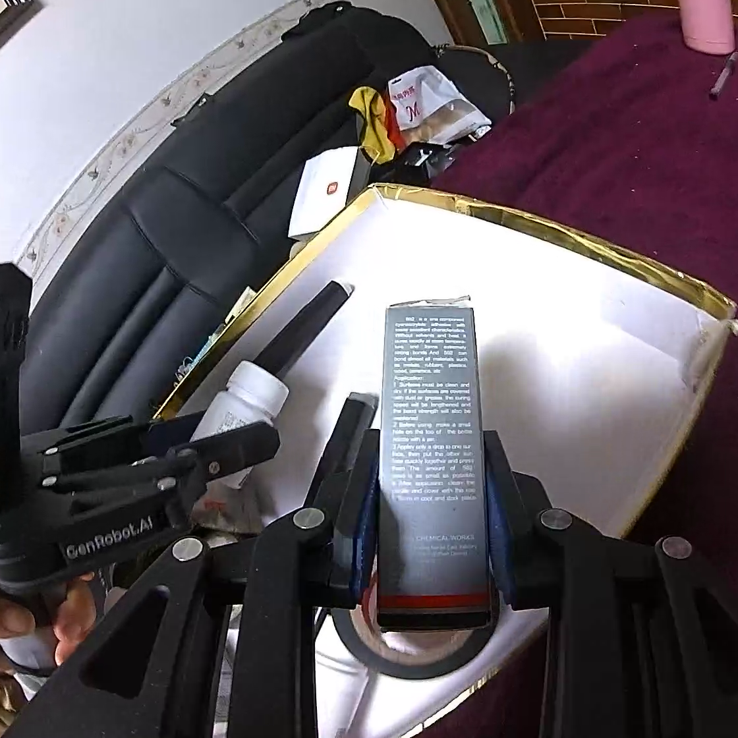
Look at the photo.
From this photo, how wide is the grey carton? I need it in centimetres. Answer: Roughly 2.7cm.
